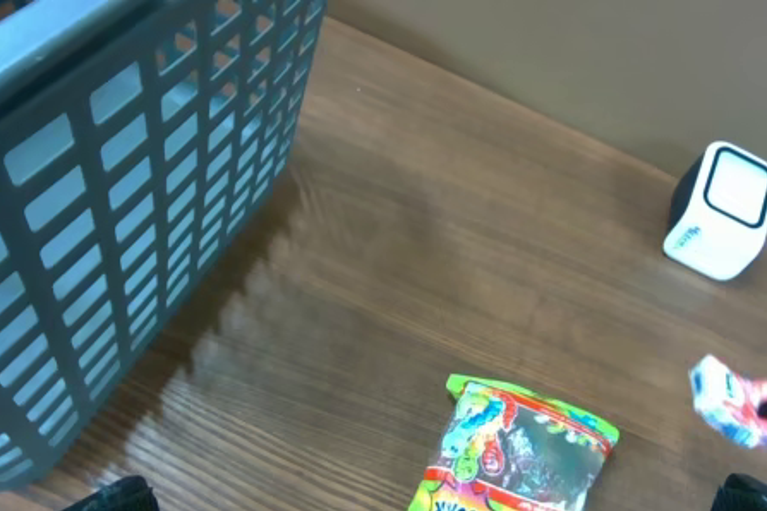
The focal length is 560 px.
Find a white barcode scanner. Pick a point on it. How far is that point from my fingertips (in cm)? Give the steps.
Where the fingertips would meet: pixel (434, 506), depth ~ 9.5 cm
White barcode scanner: pixel (724, 194), depth ~ 57.9 cm
Ahead = object depth - fingertip depth = 57.9 - 9.5 = 48.4 cm
Right of the fingertips ~ 29.9 cm
Down from the fingertips ~ -15.4 cm
Distance = sqrt(ahead**2 + right**2 + down**2) = sqrt(48.4**2 + 29.9**2 + (-15.4)**2) = 58.9 cm
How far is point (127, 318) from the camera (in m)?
0.310
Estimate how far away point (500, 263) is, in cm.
53.3
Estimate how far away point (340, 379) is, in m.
0.419
